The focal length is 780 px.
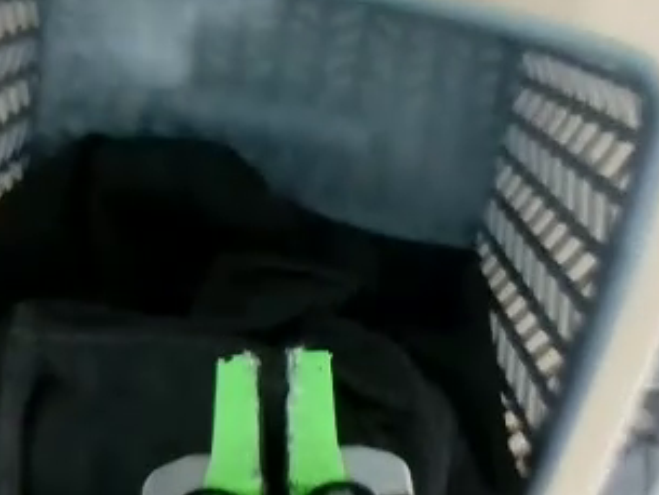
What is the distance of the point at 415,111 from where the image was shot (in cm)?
32.8

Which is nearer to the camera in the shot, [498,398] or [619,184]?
[619,184]

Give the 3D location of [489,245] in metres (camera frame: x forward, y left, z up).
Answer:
(0.339, -0.070, 0.001)

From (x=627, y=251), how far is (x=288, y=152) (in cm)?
15.5

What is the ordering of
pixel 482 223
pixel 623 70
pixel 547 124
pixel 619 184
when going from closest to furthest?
1. pixel 623 70
2. pixel 619 184
3. pixel 547 124
4. pixel 482 223

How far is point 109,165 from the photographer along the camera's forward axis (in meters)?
0.295

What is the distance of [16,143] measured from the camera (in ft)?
0.999

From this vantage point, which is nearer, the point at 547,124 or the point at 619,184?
the point at 619,184

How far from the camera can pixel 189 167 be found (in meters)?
0.300

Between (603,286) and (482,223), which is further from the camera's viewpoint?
(482,223)

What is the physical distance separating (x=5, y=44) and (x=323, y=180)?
144 millimetres

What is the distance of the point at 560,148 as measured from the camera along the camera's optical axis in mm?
279

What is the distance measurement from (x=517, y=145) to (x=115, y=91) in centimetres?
16.9

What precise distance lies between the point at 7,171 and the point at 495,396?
0.213 metres

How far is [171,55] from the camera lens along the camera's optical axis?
1.025 feet

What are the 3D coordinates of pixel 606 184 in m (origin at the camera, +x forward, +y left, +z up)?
(0.243, -0.089, 0.020)

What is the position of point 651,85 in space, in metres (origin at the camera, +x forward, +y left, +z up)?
(0.208, -0.092, 0.045)

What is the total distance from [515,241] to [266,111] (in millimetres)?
115

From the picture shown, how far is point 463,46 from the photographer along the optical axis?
1.041 feet

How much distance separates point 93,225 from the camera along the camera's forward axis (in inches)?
11.15

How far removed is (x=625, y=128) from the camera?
0.230 m

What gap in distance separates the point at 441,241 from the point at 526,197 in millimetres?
57

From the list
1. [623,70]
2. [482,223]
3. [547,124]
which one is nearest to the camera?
[623,70]
